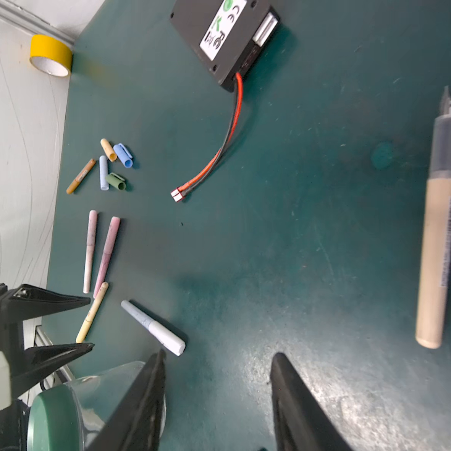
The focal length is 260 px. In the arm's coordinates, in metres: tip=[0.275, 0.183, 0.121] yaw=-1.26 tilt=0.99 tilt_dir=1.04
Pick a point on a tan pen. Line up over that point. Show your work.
Tan pen: at (442, 189)
Going straight down, the gripper lands at: (332, 328)
Offset right in the picture ~ 0.066 m
Offset up in the picture ~ 0.070 m
Picture right, in the arm's axes = (cos(yaw), sin(yaw)) = (cos(-1.26), sin(-1.26)) = (0.306, -0.952)
Picture up, in the arm's axes = (-sin(yaw), cos(yaw)) = (0.952, 0.306)
Move = offset right * picture right + offset up * picture up = 0.066 * (0.306, -0.952) + 0.070 * (0.952, 0.306) = (0.087, -0.041) m
New position = tip + move = (0.275, 0.183) + (0.087, -0.041) = (0.362, 0.142) m
Distance to move = sqrt(0.087**2 + (-0.041)**2) = 0.096 m
Lined up before the move (within 0.02 m)? 0.096 >= 0.02, so no
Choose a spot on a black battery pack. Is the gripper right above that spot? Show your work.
Black battery pack: at (225, 29)
Going straight down, the gripper lands at: (332, 328)
Offset right in the picture ~ -0.058 m
Offset up in the picture ~ 0.236 m
Picture right, in the arm's axes = (cos(yaw), sin(yaw)) = (cos(-1.26), sin(-1.26)) = (0.306, -0.952)
Picture up, in the arm's axes = (-sin(yaw), cos(yaw)) = (0.952, 0.306)
Move = offset right * picture right + offset up * picture up = -0.058 * (0.306, -0.952) + 0.236 * (0.952, 0.306) = (0.207, 0.127) m
New position = tip + move = (0.275, 0.183) + (0.207, 0.127) = (0.482, 0.310) m
Distance to move = sqrt(0.207**2 + 0.127**2) = 0.243 m
Lined up (within 0.02 m)? 0.243 >= 0.02, so no
